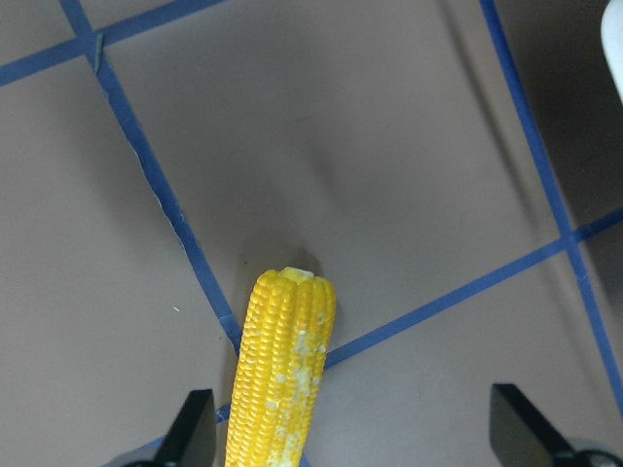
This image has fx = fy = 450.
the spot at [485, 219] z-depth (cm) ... 31.4
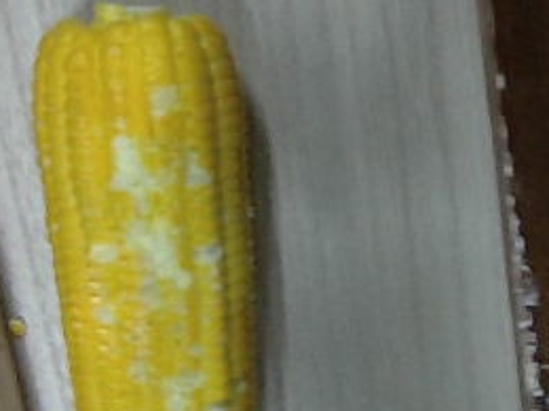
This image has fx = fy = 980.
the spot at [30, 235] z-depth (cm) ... 29.1
